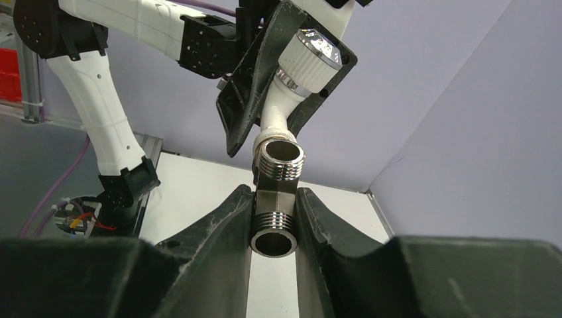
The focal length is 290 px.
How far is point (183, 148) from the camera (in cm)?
83.8
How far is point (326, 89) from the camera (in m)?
0.231
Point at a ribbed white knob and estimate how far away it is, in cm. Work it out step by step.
Position in the image: (309, 59)
Edges: (287, 86), (327, 39)
Span in the image = sqrt((327 - 287)**2 + (86 - 39)**2) = 62 px
Physical span ~ 4.0 cm
Depth = focal length * physical span / span in the image = 290 * 4.0 / 62 = 18.7 cm
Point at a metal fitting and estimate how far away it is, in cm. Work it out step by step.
Position in the image: (280, 157)
Edges: (271, 256), (281, 139)
Span in the image = sqrt((281 - 271)**2 + (256 - 139)**2) = 117 px
Physical span ~ 5.4 cm
Depth = focal length * physical span / span in the image = 290 * 5.4 / 117 = 13.4 cm
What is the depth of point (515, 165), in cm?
62.4
